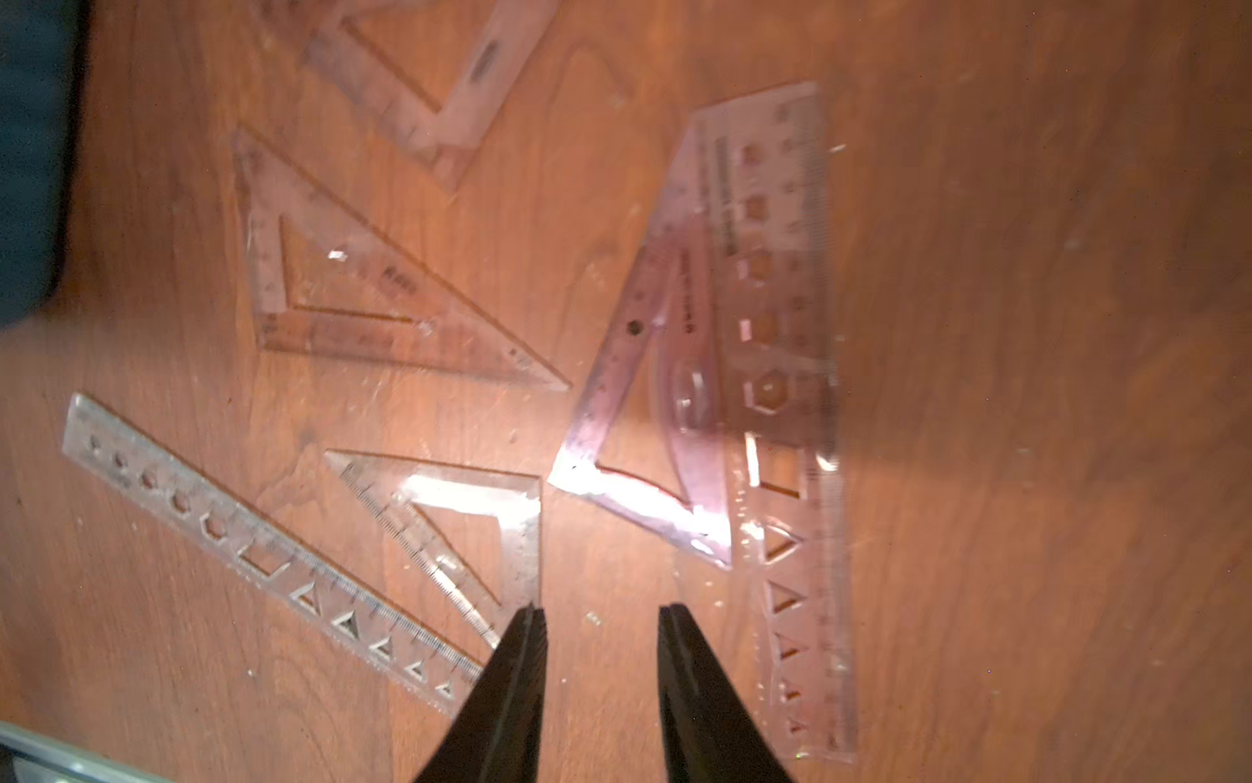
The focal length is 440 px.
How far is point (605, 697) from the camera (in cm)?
17.3
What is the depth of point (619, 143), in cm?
12.7
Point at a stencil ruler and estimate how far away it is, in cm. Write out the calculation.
Location: (724, 300)
Edge pixels: (567, 434), (834, 421)
Size in the image = √((834 - 567)² + (434 - 421)²) = 267 px
Physical size ≈ 8.5 cm
Depth = focal length · physical size / size in the image = 440 · 8.5 / 267 = 14.0 cm
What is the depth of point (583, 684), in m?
0.173
